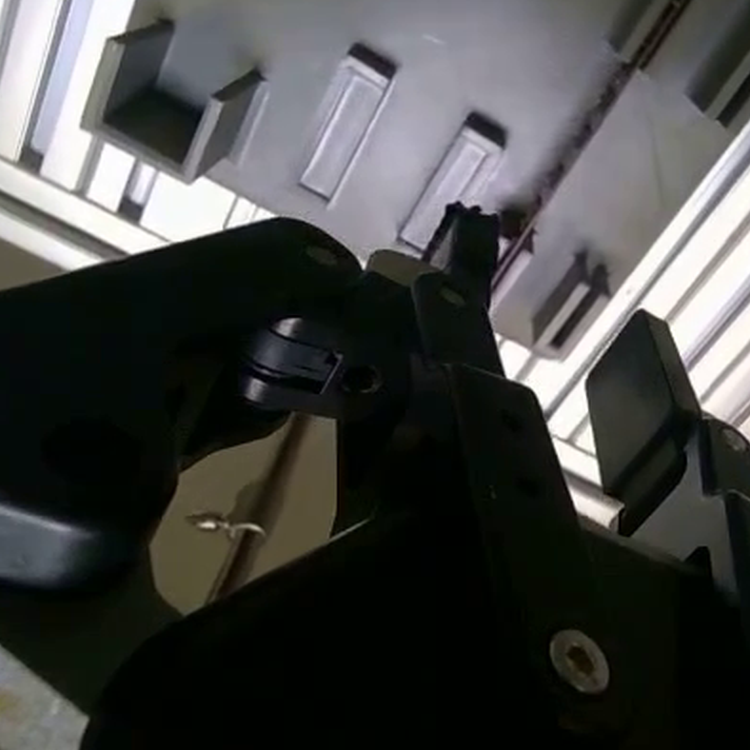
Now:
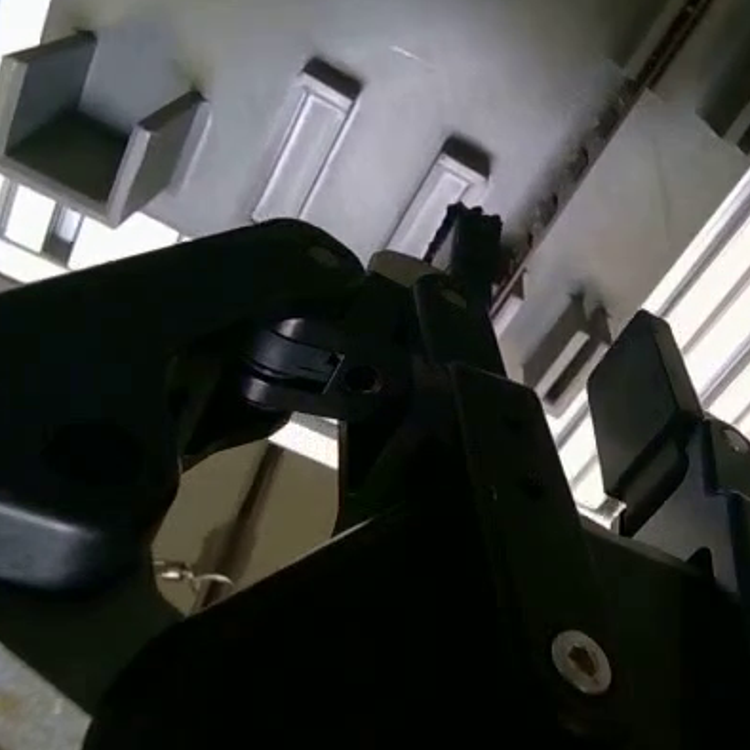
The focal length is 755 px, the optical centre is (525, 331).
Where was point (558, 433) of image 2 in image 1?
[561, 388]
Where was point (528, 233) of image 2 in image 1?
[537, 196]
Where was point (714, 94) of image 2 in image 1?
[699, 76]
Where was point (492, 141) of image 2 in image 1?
[507, 117]
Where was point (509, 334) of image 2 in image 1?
[518, 289]
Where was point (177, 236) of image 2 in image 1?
[232, 201]
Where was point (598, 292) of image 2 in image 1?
[600, 252]
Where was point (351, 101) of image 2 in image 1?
[387, 81]
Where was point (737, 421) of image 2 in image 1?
[724, 374]
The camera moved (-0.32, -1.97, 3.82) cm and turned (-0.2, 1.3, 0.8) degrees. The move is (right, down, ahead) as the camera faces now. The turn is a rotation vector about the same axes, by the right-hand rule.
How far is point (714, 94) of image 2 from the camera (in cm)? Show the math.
In image 1: (699, 76)
Lens distortion: small
Corrected for the turn = (699, 76) rotated by (0.2, -1.3, -0.8) degrees = (678, 72)
Disparity in x = 678 - 714 = -36 px
Pixels from centre = 678 - 525 = 153 px
Depth = (focal length * move right - pixels from centre * move ahead) / disparity = (755 * (-0.32) - 153 * 3.82) / (-36) = (-241.6 - 584.46) / (-36) = -826.06 / (-36) = 22.9 cm
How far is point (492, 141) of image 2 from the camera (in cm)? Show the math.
In image 1: (507, 117)
Lens distortion: small
Corrected for the turn = (507, 117) rotated by (0.2, -1.3, -0.8) degrees = (487, 114)
Disparity in y = 114 - 141 = -27 px
Pixels from centre = 114 - 331 = -217 px
Depth = (focal length * move down - pixels from centre * move ahead) / disparity = (755 * (-1.97) - (-217) * 3.82) / (-27) = (-1487.35 - (-828.94)) / (-27) = -658.41 / (-27) = 24.4 cm
